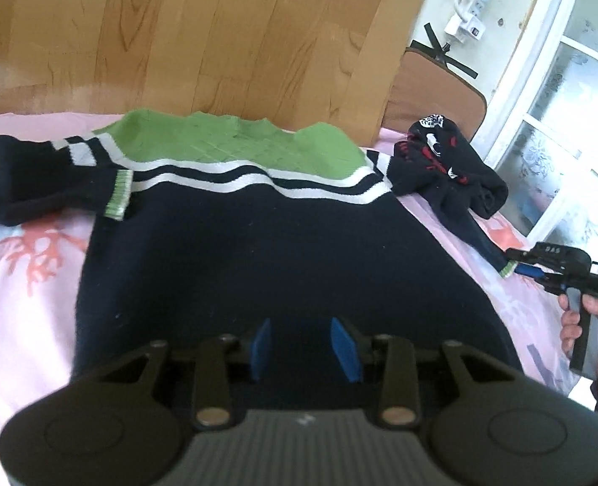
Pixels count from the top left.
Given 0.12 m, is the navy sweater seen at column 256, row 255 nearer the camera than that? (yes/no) no
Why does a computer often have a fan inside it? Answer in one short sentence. The fan moves air to keep the parts from overheating.
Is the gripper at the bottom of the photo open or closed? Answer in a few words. It is open.
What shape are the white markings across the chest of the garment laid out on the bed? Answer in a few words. Long, curved stripes.
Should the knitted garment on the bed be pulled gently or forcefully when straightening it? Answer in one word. Gently
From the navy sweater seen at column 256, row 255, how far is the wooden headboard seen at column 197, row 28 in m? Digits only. 0.391
